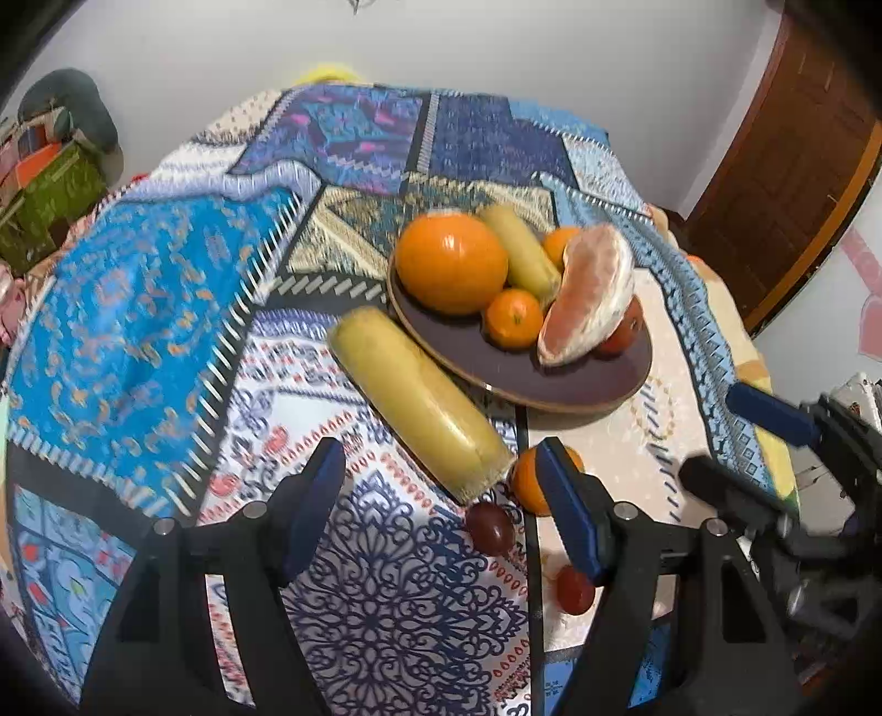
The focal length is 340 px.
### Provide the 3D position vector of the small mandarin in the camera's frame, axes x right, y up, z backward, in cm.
(4.0, 1.9, -18.4)

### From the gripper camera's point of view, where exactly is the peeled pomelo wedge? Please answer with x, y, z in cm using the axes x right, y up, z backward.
(8.1, 3.3, -17.1)

